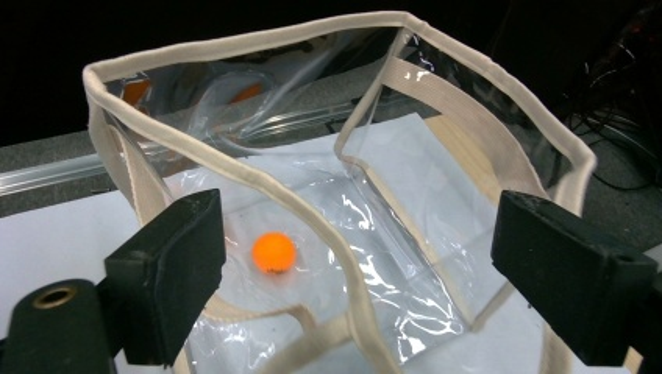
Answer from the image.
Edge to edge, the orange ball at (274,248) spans 3.9 centimeters.
